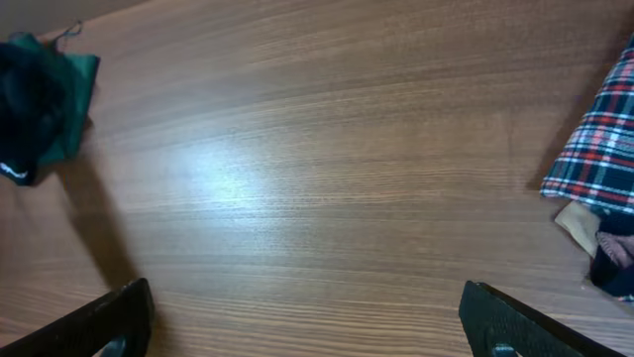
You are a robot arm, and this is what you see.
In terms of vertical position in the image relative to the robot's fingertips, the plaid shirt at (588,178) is further up.
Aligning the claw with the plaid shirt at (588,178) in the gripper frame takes 262 millimeters to the right and 55 millimeters down.
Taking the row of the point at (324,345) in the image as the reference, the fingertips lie above it.
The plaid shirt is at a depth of 304 millimeters.
